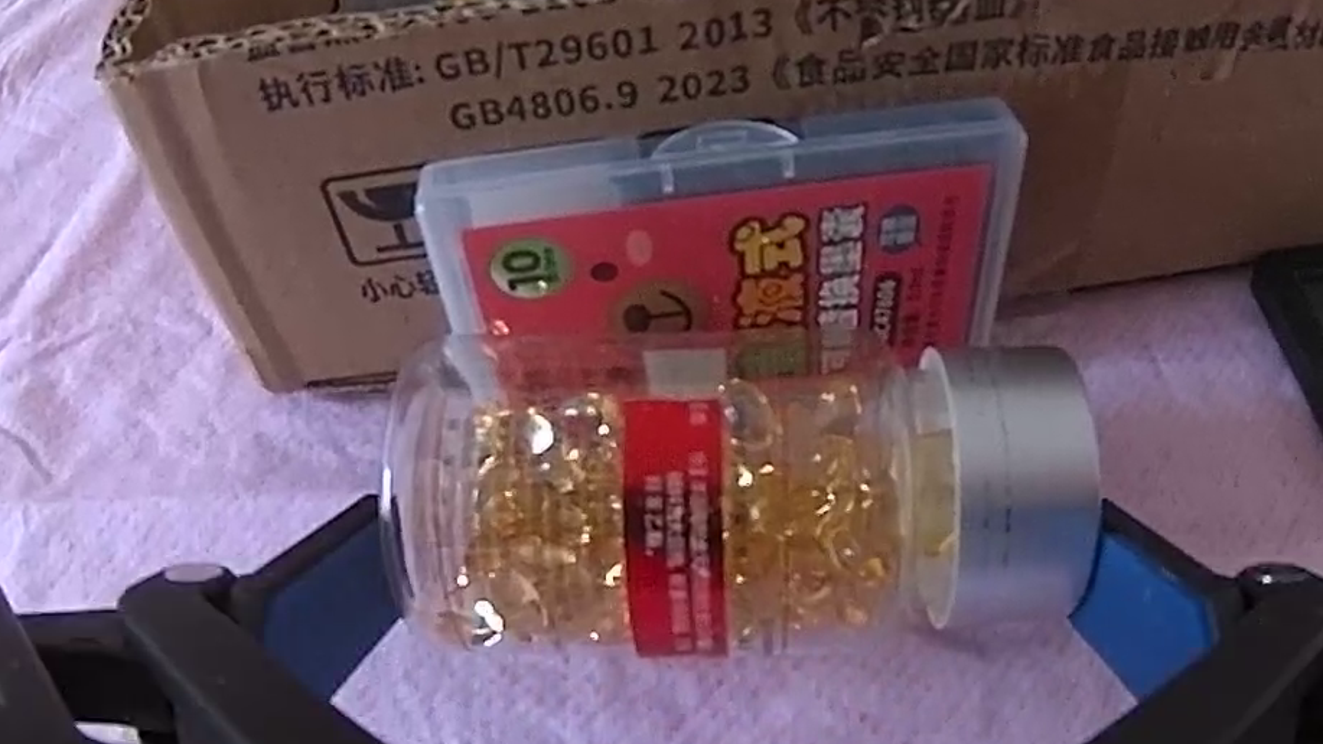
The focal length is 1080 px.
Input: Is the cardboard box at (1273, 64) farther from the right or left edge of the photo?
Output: left
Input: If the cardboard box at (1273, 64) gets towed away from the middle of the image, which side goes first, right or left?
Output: right
